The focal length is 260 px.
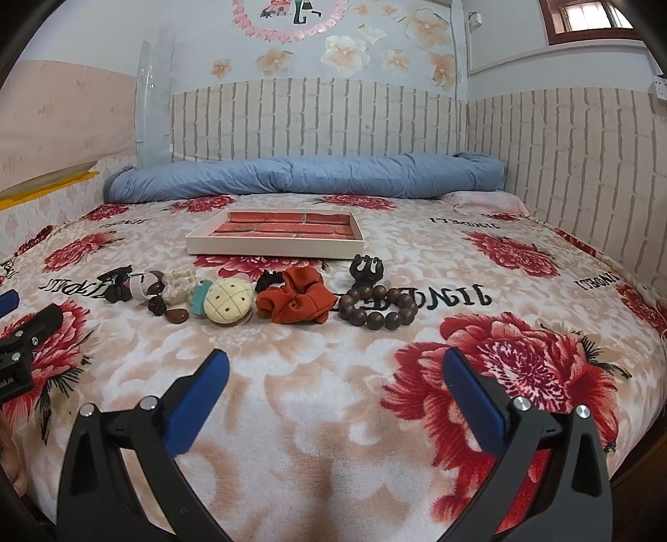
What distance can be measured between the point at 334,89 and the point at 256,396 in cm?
151.1

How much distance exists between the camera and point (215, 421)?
0.147m

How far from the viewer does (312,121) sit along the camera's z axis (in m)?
1.259

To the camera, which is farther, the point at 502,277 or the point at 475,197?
the point at 475,197

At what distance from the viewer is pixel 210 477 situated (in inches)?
4.34

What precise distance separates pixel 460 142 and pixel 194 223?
156.1 cm

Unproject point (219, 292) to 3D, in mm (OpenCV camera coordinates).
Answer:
(-125, 20, 261)

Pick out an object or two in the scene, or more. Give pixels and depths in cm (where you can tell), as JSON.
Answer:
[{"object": "dark bead bracelet", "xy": [377, 306]}, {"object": "orange scrunchie", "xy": [297, 301], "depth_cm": 25.9}, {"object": "shallow tray", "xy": [271, 248], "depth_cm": 43.2}, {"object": "cream round plush clip", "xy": [229, 306], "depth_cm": 25.3}]

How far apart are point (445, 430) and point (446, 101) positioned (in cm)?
171.2

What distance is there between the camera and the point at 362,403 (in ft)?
0.586

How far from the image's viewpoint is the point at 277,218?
0.644m

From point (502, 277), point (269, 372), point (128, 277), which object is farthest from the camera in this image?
point (502, 277)

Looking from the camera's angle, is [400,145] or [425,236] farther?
[400,145]

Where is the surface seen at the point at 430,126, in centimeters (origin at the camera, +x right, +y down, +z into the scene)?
(58.0, -89.7, 130.0)

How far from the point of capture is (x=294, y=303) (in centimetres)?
26.2

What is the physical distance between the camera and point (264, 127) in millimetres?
1248

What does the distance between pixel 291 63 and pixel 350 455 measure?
1630 mm

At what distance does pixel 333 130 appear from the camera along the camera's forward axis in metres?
1.294
